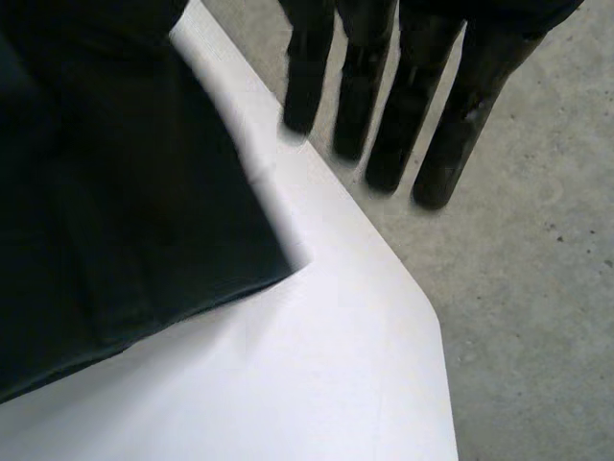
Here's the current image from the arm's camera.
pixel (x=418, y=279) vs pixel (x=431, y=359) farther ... pixel (x=418, y=279)
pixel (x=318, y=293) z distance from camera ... 0.315 metres
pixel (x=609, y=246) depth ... 0.530 metres
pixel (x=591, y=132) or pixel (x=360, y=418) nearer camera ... pixel (x=360, y=418)
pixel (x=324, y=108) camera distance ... 0.567 metres
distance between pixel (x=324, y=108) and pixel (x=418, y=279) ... 0.310 metres
